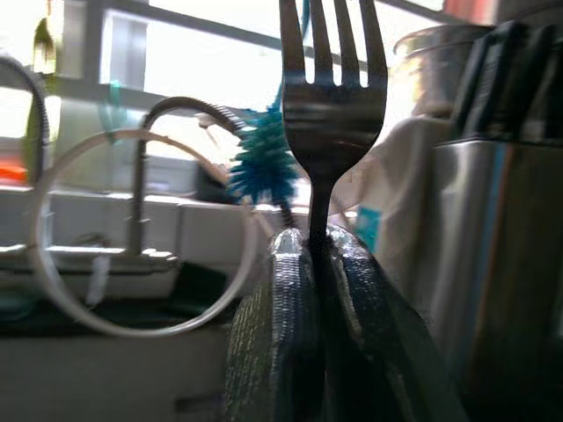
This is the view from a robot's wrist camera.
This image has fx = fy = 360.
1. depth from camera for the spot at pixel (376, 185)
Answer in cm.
41.4 centimetres.
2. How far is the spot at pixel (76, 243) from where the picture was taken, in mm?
411 millimetres, roughly.
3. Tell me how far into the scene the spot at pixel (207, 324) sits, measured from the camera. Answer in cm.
It's roughly 41.7 centimetres from the lens.
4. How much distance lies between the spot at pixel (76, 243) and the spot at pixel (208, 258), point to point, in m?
0.156 metres
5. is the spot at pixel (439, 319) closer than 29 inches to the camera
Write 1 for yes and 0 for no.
1
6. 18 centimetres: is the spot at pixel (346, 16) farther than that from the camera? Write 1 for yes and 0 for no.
0
